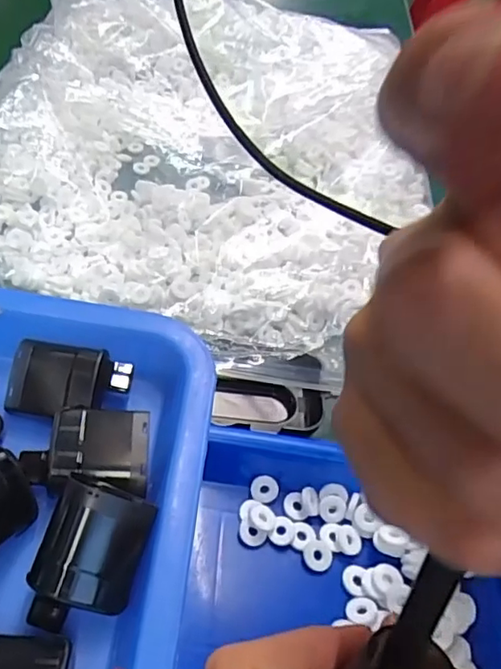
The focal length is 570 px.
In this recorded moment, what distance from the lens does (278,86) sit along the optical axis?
485 mm

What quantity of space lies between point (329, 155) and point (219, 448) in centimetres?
26.1

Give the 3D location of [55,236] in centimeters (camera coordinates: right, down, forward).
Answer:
(-12.8, -6.5, 36.0)

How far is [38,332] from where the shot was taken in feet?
0.89

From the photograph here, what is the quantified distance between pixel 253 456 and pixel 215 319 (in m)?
0.10

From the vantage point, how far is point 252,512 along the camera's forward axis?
0.28 metres

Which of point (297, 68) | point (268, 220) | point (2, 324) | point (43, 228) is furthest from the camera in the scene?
point (297, 68)

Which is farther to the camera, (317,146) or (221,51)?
(221,51)

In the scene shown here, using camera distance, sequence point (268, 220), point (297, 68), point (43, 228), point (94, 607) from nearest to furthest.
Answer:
point (94, 607)
point (43, 228)
point (268, 220)
point (297, 68)

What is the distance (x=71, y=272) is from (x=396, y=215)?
233mm

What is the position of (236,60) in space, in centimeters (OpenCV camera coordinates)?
(-1.4, -24.5, 51.1)

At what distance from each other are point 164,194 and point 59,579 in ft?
0.91

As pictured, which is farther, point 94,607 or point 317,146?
point 317,146

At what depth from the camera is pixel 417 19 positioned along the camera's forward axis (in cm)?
181.8

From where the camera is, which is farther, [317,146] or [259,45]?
[259,45]

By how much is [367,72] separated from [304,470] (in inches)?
14.44

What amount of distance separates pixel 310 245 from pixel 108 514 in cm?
23.8

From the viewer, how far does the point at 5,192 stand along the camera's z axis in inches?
14.83

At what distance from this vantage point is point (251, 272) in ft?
1.18

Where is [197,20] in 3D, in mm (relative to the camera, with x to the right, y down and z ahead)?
(-50, -291, 524)

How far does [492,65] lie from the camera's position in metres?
2.16

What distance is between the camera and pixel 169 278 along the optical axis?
14.25 inches

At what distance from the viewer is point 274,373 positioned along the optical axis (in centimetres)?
30.0
